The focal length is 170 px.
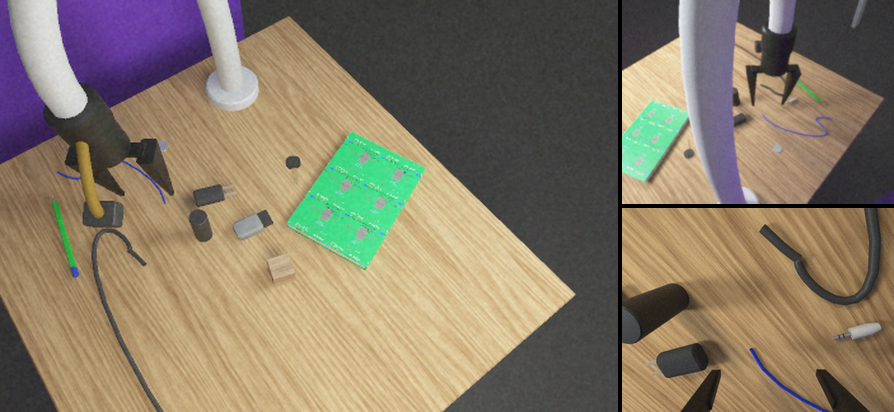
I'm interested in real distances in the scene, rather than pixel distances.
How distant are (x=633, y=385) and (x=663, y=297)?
151 millimetres

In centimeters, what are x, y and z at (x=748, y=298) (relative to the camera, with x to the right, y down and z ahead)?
(-0.8, -1.0, 14.3)

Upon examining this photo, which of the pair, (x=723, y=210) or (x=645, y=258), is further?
(x=645, y=258)

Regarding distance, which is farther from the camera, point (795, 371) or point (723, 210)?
point (795, 371)

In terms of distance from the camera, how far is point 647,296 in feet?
0.369

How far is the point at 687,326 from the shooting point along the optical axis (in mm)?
161

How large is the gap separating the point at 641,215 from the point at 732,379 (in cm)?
16.6

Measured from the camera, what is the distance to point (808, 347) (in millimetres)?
154

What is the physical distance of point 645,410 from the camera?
0.710 ft

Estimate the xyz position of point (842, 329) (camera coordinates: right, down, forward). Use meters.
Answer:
(0.072, 0.016, 0.143)

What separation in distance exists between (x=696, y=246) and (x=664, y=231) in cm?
2.7

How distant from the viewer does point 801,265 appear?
12.2 cm

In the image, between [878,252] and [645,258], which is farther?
[645,258]

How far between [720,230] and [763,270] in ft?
0.143

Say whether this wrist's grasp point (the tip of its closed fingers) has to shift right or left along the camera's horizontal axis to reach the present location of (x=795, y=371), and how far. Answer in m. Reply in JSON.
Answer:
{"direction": "right", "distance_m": 0.028}

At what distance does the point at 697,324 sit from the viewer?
159 millimetres

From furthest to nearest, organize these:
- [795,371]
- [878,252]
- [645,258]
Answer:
[795,371] → [645,258] → [878,252]

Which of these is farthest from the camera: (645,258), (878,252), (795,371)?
(795,371)

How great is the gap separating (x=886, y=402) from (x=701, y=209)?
238 mm

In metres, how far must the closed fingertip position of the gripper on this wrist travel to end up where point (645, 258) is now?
0.137

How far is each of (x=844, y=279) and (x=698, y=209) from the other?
0.121 meters

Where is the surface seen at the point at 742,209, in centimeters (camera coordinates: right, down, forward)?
(-1.1, -7.1, 12.0)

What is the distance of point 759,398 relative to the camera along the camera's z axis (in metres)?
0.185

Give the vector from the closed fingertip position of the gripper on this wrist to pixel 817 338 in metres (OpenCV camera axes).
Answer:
(0.045, -0.021, 0.023)

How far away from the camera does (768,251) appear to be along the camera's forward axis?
128 millimetres

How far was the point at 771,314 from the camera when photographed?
0.146m
